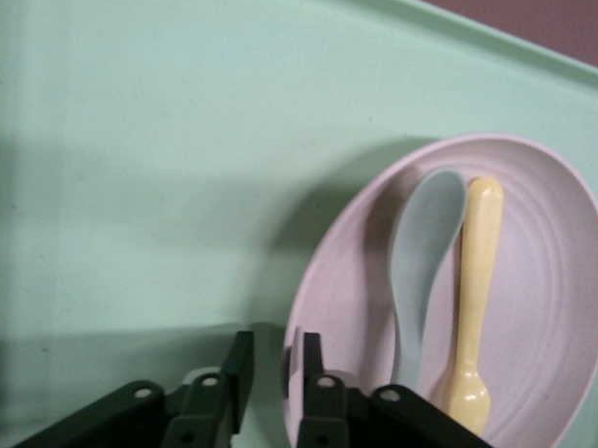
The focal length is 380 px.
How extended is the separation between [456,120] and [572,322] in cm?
14.0

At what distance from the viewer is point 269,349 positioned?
0.169 meters

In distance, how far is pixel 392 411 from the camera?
4.08 inches

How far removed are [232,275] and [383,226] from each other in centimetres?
7.3

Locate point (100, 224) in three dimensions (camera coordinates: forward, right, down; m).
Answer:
(0.138, -0.073, 0.000)

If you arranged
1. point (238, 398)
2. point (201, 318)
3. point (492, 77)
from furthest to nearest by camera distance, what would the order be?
point (492, 77) → point (201, 318) → point (238, 398)

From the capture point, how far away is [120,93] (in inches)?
5.31

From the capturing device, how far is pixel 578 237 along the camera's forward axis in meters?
0.205

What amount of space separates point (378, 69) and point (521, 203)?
0.107 m

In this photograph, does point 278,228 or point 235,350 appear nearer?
point 235,350

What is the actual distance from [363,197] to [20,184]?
0.126 metres

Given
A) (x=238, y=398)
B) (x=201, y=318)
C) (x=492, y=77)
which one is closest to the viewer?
(x=238, y=398)

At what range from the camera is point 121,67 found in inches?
5.26

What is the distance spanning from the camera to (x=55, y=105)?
128 millimetres

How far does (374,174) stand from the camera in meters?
0.177

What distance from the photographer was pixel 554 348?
22.0 cm

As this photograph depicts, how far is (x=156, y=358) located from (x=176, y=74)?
112mm

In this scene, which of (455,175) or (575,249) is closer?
(455,175)

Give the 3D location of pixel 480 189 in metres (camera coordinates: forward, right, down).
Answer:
(0.184, 0.089, -0.017)

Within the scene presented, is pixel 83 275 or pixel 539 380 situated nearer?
pixel 83 275

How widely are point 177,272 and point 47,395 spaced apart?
0.211ft

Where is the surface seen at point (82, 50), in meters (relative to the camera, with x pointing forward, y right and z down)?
(0.129, -0.074, -0.059)

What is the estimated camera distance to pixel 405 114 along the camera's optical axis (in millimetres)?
179
